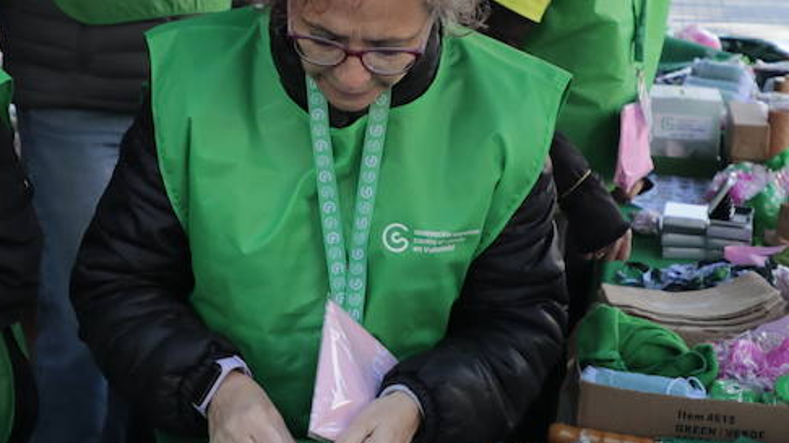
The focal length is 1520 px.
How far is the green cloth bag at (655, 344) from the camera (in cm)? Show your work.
Endpoints: (576, 332), (715, 355)
Real span: about 24.3 cm
Span in pixels = sqrt((715 - 576)^2 + (355 - 332)^2) = 141 px
Distance = focal length * real span / span in pixels = 1520 * 24.3 / 141 = 262.0 cm
